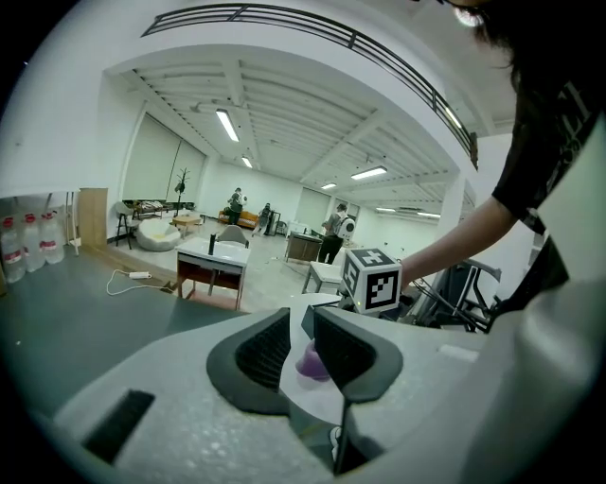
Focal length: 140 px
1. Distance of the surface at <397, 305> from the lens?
I'd estimate 18 centimeters.
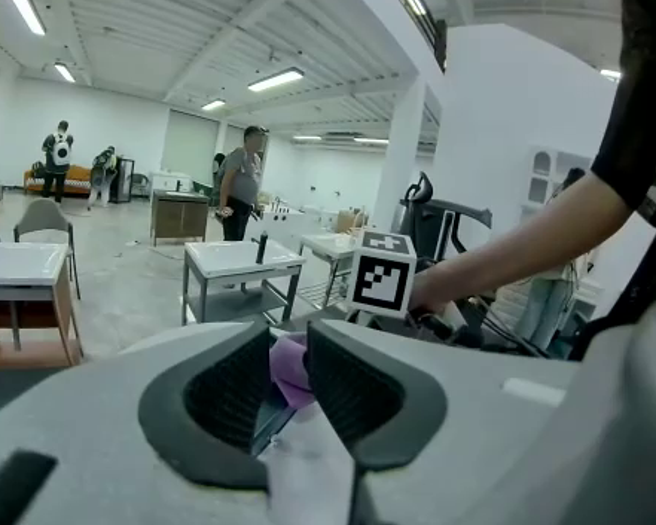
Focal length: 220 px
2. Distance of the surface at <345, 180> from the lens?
I'd estimate 492 centimeters.
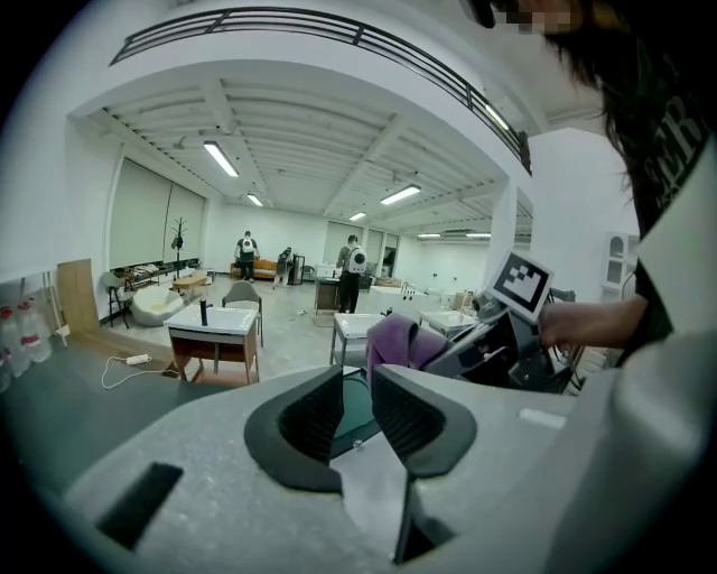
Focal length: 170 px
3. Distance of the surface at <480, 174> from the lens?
I'd estimate 205 centimeters.
